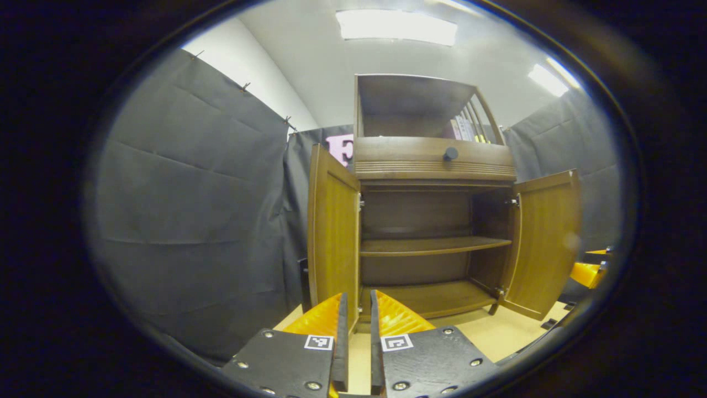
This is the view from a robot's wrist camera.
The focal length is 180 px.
the surface at (330, 145) depth beyond the surface at (368, 169) = 892 millimeters.
the surface at (403, 173) distance from viewpoint = 509 millimeters.
depth at the surface at (409, 167) = 509 millimeters.
camera-to-surface at (450, 164) distance = 492 millimeters.
